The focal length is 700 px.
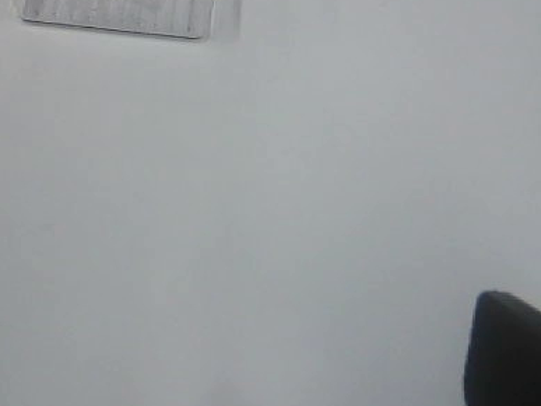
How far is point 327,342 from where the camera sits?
0.35 meters

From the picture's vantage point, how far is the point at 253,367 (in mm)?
334

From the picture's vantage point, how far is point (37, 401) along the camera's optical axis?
0.31 m

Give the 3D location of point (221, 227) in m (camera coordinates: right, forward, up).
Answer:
(-0.026, 0.369, -0.013)

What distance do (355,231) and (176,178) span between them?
3.96 inches

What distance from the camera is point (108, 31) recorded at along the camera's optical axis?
1.406 ft

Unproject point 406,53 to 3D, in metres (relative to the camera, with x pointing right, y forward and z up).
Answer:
(0.087, 0.454, 0.096)

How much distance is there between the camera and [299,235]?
0.37 m

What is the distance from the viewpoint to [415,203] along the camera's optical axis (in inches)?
15.53

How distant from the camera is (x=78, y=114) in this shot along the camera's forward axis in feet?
1.29

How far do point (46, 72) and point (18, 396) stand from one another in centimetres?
19.1

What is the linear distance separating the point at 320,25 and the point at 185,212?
168mm

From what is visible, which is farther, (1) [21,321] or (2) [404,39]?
(2) [404,39]

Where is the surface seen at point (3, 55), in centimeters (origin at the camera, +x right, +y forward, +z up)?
(-16.1, 40.8, 8.9)

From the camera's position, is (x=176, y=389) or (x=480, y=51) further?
(x=480, y=51)

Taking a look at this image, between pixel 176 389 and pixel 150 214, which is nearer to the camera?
pixel 176 389

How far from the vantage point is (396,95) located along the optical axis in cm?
43.4

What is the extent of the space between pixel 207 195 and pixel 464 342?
148 millimetres

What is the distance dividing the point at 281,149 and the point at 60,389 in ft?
0.57

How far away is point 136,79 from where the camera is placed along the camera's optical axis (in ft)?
1.35

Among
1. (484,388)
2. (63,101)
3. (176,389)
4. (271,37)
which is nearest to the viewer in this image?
(484,388)

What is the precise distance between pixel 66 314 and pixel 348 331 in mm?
137

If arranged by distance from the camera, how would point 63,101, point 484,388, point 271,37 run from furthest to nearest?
1. point 271,37
2. point 63,101
3. point 484,388
